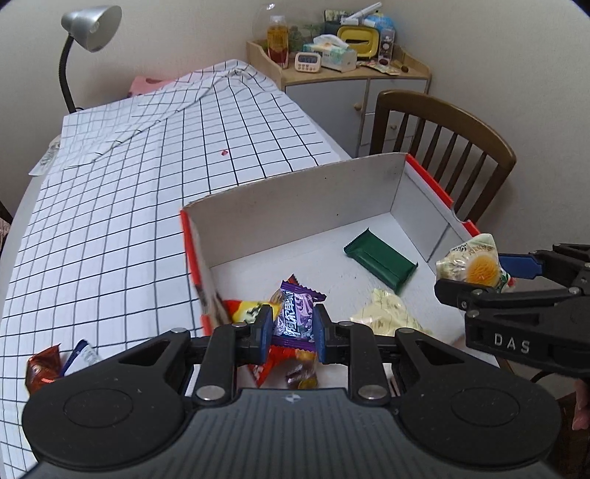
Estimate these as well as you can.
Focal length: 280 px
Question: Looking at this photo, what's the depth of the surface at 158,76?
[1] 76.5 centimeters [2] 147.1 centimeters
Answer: 1

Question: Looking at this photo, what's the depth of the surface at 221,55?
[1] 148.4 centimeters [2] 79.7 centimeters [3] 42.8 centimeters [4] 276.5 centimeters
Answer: 2

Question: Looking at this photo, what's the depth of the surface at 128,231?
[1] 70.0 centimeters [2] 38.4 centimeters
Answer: 2

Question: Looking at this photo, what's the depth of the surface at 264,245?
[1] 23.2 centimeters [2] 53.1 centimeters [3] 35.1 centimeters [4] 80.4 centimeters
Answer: 3

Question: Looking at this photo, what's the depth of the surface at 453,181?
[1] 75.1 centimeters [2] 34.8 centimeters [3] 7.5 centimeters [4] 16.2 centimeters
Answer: 1

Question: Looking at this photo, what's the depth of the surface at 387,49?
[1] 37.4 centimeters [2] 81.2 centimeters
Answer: 2

